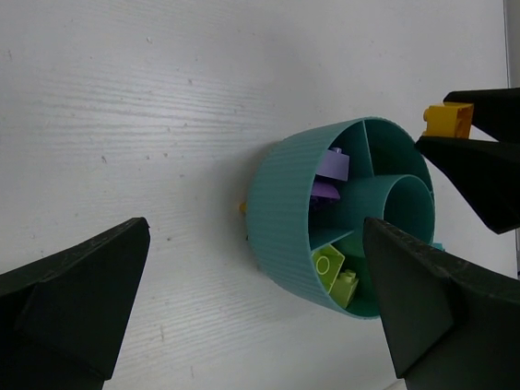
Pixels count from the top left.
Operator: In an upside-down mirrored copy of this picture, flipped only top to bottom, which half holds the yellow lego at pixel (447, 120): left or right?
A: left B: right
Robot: B
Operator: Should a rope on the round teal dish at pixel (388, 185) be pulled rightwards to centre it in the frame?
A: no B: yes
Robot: A
